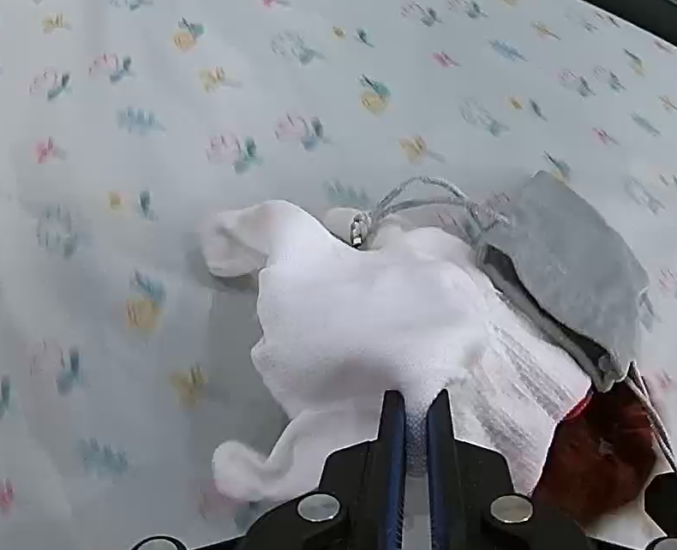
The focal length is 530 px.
straight-line distance pixel (100, 200) to pixel (526, 303) (millimeters):
160
distance from pixel (295, 88) to pixel (441, 496) (millimeters):
192
true distance pixel (42, 160) to pixel (197, 365) (millimeters):
109
